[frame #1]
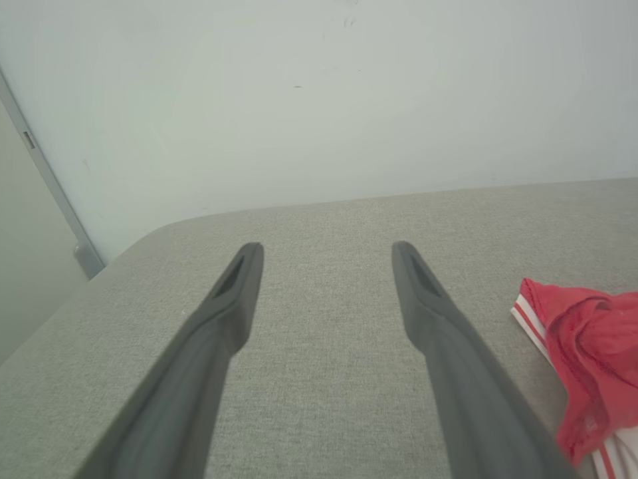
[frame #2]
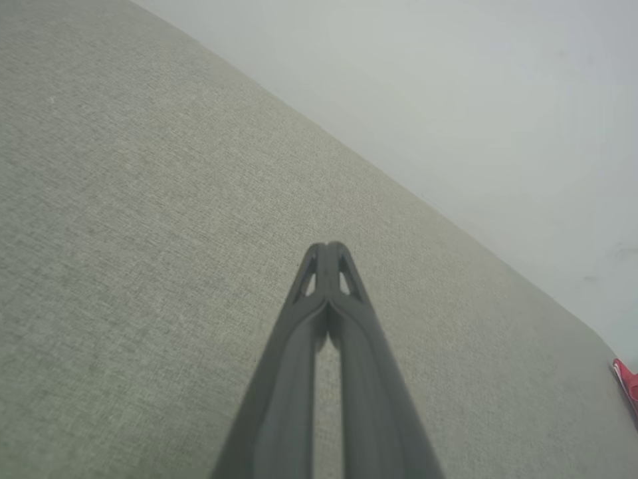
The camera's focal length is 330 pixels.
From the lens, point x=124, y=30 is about 33 cm away.
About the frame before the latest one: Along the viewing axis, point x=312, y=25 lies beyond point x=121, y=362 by 27 cm.
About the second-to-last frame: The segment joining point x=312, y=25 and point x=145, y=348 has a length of 56 cm.
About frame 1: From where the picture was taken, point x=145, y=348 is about 30 cm away.
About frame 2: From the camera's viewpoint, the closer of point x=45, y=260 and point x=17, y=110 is point x=45, y=260.
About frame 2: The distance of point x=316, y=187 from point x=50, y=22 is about 27 cm.
